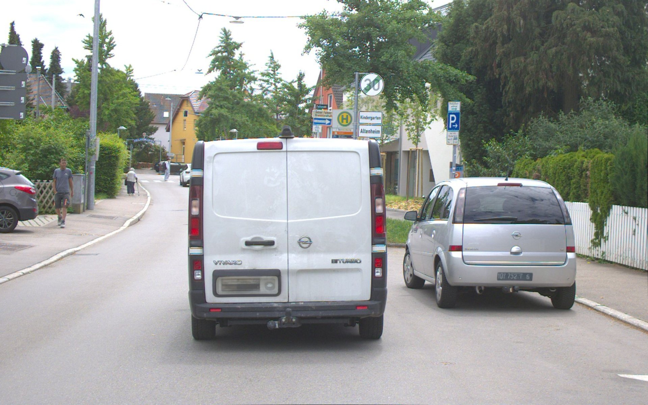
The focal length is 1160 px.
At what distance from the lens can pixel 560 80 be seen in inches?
1238

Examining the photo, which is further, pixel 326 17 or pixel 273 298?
pixel 326 17

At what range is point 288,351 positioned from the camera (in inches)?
418

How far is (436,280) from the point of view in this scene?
1519 cm

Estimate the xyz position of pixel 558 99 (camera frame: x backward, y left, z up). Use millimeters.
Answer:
(-33256, -6792, 2819)

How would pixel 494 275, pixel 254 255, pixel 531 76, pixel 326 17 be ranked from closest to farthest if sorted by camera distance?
pixel 254 255 < pixel 494 275 < pixel 326 17 < pixel 531 76

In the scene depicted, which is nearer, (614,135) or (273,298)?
(273,298)

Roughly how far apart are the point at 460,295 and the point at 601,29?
1801cm

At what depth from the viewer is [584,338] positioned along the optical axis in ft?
38.8

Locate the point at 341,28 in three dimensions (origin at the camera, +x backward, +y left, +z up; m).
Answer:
(-28.60, -0.49, 4.18)

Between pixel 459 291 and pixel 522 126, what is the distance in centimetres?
2066

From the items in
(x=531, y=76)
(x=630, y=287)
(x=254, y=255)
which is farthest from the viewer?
(x=531, y=76)

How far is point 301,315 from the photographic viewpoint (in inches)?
395

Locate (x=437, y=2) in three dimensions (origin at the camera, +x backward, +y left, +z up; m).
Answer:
(-30.89, -3.10, 5.19)

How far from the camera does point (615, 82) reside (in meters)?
30.8

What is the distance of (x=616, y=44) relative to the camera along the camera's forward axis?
30.6 meters

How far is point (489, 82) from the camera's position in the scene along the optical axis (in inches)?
1382

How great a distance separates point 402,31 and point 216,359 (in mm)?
19399

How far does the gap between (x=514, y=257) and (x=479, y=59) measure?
860 inches

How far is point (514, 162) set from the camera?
99.4 feet

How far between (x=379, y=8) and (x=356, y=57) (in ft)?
4.33

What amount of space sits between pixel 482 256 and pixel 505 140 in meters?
18.0

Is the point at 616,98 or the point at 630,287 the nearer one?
the point at 630,287
